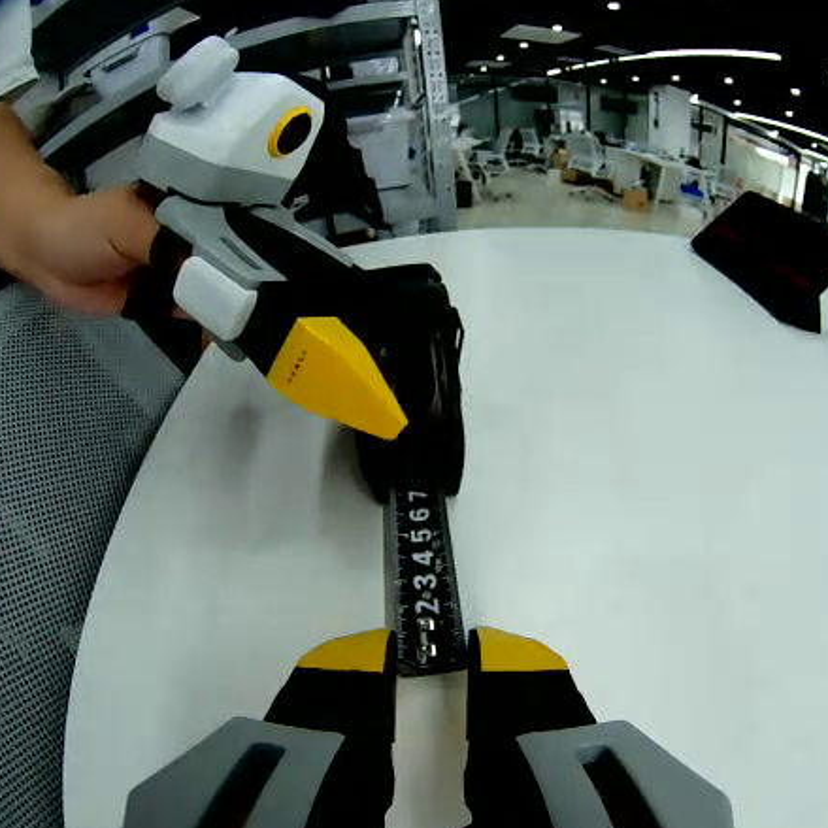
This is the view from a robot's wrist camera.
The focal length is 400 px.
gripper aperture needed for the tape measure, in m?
Around 0.020 m.
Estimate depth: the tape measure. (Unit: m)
Around 0.113 m.
